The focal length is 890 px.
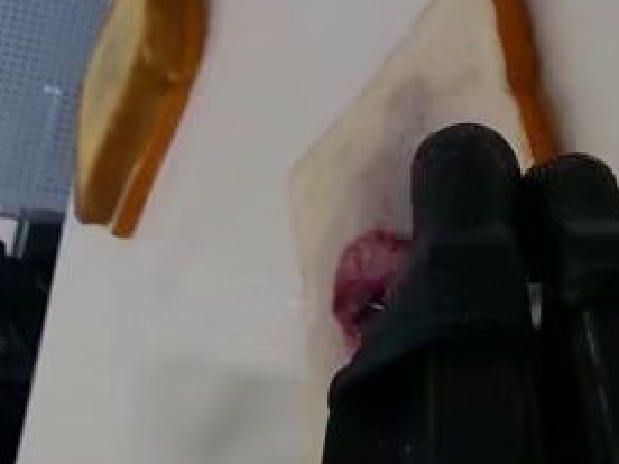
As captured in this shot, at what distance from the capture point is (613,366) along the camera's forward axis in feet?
0.21

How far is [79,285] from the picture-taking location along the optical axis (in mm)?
608

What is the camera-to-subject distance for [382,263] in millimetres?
221

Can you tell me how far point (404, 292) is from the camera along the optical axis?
74 millimetres

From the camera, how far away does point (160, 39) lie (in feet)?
1.43

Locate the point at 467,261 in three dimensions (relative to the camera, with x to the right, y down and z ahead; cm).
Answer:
(1.3, 0.2, 7.2)

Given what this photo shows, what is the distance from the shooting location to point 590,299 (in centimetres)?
7.0

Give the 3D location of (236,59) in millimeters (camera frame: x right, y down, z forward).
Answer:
(-32, -77, 396)

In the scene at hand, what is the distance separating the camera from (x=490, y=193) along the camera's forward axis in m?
0.08

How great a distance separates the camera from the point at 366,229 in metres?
0.23

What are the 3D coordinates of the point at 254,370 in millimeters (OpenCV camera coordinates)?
(-18, 47, 314)

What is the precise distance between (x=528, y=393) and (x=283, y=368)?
235mm

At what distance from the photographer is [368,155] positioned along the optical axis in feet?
0.78
